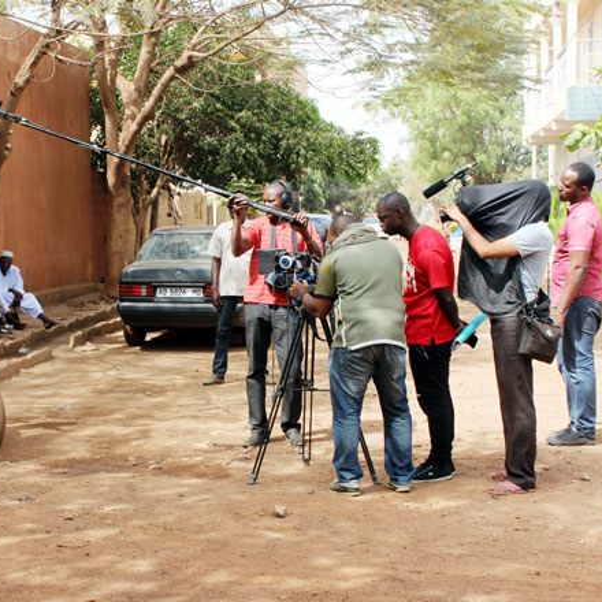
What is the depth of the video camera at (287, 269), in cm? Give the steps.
Opposite edges: (264, 274), (314, 274)
Actual size ≈ 31.7 cm
Size in pixels = 314 - 264 = 50 px
Focal length ≈ 930 px
Depth = focal length × actual size / size in pixels = 930 × 31.7 / 50 = 589.6 cm
